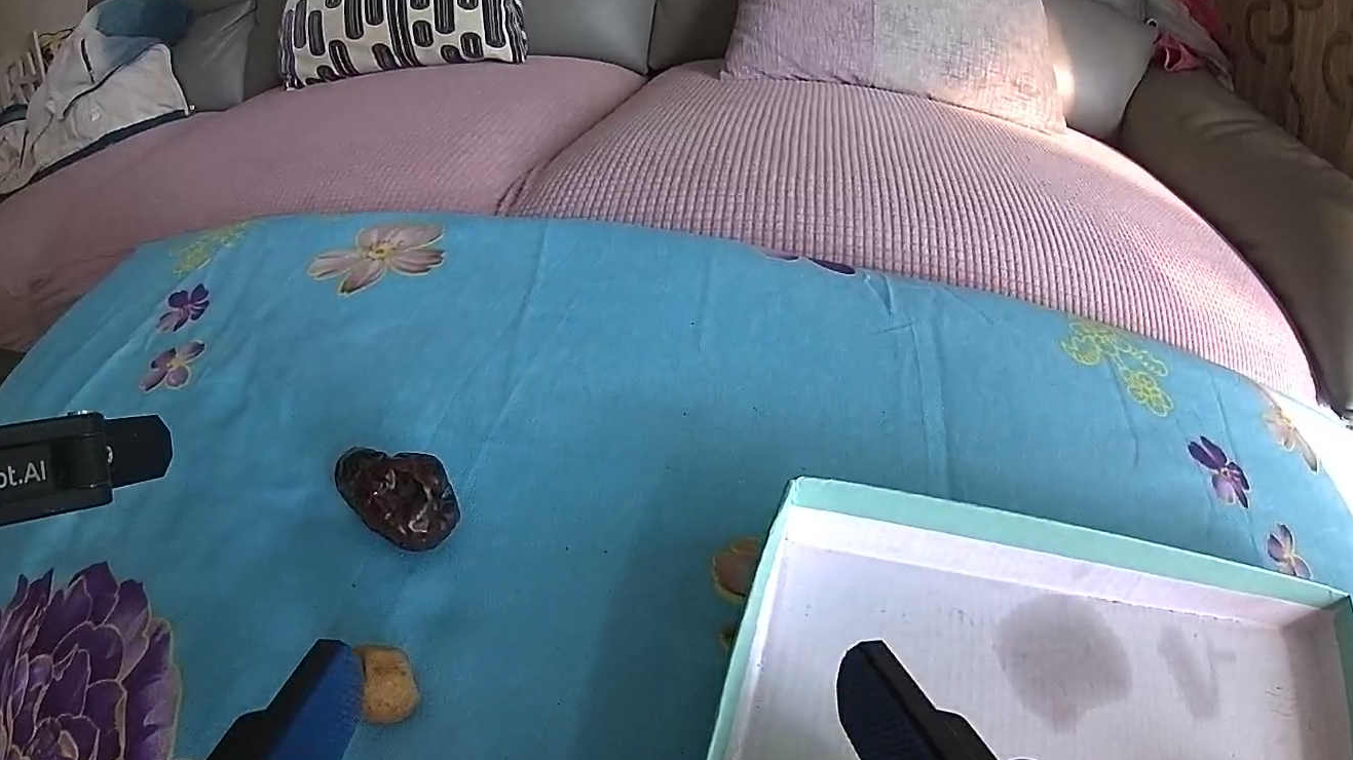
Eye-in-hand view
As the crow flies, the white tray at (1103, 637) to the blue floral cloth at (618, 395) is 8.4 in.
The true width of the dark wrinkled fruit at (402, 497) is 1.2 in.
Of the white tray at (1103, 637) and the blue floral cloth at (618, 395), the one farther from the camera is the blue floral cloth.
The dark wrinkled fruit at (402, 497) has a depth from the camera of 7.8 in.
